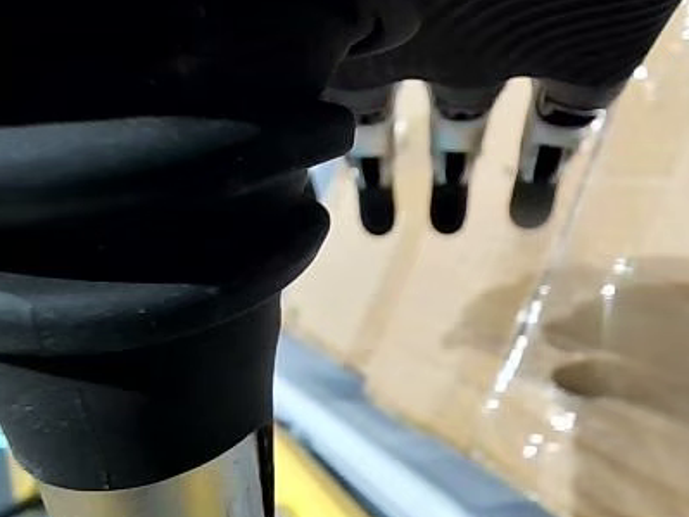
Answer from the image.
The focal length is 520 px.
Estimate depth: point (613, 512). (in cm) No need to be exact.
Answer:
19
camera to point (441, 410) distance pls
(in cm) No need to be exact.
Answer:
28
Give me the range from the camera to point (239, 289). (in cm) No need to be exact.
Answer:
6
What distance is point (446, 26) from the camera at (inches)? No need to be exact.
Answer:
3
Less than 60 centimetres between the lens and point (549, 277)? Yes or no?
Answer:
yes
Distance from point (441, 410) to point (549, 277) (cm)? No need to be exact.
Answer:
9
